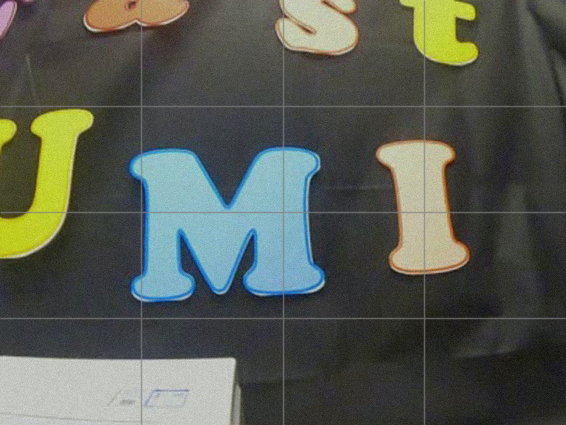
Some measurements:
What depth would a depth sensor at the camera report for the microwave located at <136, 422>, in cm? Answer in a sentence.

The microwave located at <136, 422> lies at roughly 39cm from the camera.

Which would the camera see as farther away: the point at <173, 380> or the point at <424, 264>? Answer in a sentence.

Of the point at <173, 380> and the point at <424, 264>, the one with the larger depth is the point at <424, 264>.

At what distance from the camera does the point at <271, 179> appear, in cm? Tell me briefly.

The point at <271, 179> lies at roughly 83cm from the camera.

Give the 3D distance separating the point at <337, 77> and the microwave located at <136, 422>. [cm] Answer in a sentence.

The point at <337, 77> and the microwave located at <136, 422> sit about 79cm from each other.

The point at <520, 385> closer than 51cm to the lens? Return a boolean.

False

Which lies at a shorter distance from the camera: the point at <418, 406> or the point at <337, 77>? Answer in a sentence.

Out of the point at <418, 406> and the point at <337, 77>, closest to the camera is the point at <418, 406>.

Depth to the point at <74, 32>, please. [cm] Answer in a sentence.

The z-distance from the camera to the point at <74, 32> is 85cm.

